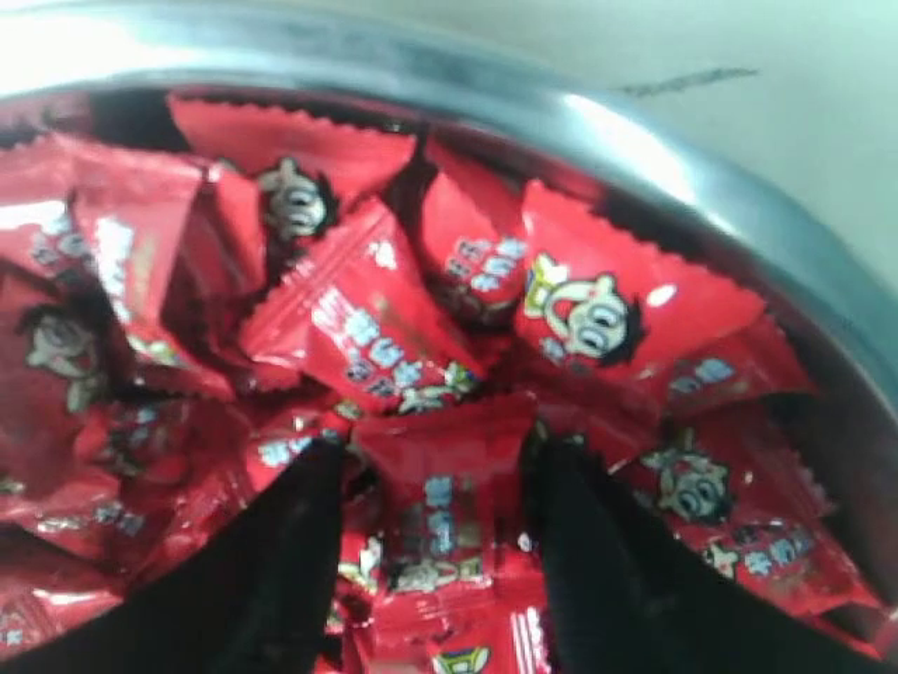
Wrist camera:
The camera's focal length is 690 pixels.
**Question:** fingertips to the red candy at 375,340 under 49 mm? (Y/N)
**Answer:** Y

